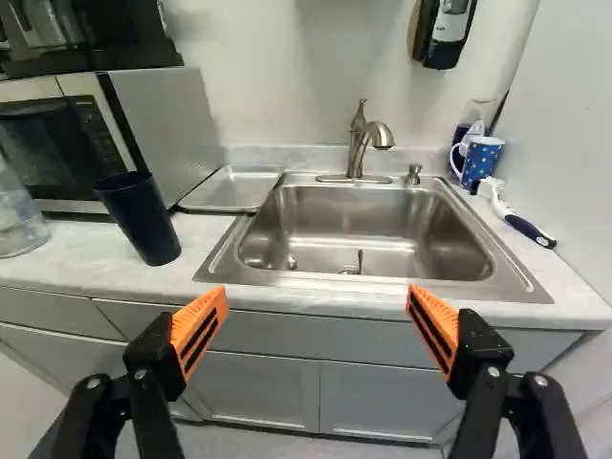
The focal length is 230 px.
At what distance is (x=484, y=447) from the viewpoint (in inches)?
3.03

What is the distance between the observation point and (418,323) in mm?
160

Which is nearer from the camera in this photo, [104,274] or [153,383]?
[153,383]

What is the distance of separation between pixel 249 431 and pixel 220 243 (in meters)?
0.877

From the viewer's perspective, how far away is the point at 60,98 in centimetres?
40.4

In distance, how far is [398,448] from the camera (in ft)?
2.854

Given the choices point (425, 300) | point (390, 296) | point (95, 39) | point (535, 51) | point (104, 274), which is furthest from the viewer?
point (535, 51)

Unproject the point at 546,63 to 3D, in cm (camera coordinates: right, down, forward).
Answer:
(53.8, -40.9, 50.4)

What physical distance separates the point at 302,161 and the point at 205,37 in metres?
0.463

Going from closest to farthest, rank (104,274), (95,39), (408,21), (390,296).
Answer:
(390,296)
(104,274)
(95,39)
(408,21)

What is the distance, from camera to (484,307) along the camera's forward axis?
0.370m

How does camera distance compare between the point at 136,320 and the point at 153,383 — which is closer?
the point at 153,383

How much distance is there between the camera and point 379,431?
780mm

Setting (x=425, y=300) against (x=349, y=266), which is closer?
(x=425, y=300)

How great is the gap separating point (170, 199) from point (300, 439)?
100.4cm

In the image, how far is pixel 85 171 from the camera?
1.627 ft

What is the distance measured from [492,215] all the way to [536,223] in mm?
95

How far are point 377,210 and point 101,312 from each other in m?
0.774

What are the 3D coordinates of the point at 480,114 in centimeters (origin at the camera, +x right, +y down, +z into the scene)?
(51.7, -39.0, 70.3)

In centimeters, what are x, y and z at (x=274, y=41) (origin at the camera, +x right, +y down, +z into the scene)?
(-12.0, -58.9, 67.1)

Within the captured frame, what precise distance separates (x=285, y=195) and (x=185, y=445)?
1.054 meters

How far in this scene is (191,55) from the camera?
704 millimetres

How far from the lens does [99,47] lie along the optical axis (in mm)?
494
